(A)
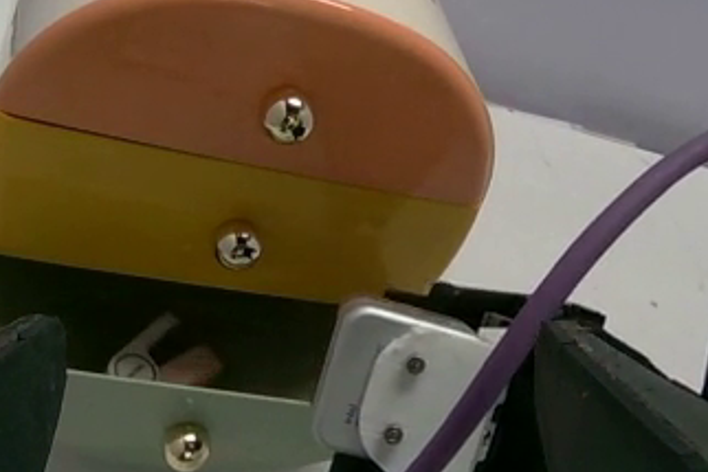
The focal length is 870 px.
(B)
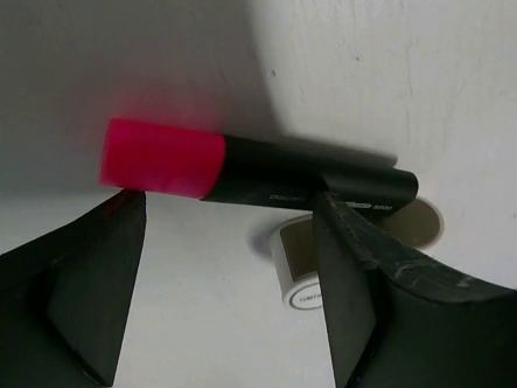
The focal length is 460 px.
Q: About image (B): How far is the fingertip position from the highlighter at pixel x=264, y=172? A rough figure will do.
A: ~18 mm
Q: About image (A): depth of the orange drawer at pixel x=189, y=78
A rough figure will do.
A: ~328 mm
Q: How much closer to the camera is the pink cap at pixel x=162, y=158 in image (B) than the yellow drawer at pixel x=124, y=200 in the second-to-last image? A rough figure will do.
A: 234 mm
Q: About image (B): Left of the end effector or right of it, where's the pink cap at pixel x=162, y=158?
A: left
